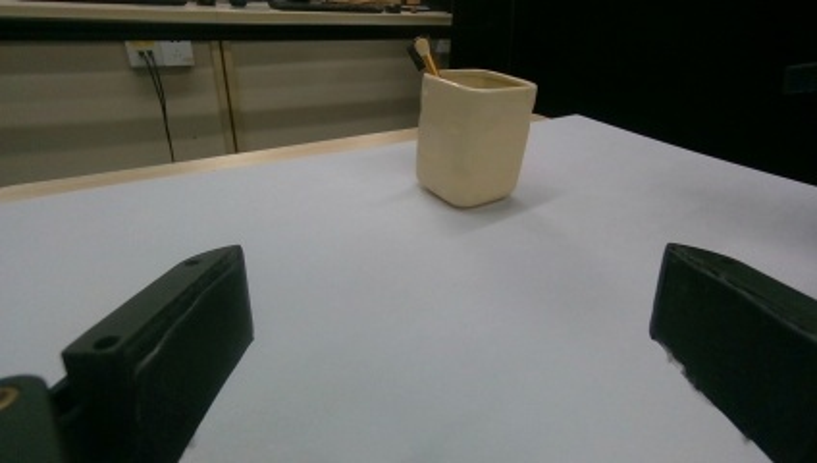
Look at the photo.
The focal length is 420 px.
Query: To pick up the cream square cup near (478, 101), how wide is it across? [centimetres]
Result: about 9.7 centimetres
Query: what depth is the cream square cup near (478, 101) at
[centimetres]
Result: about 33.6 centimetres
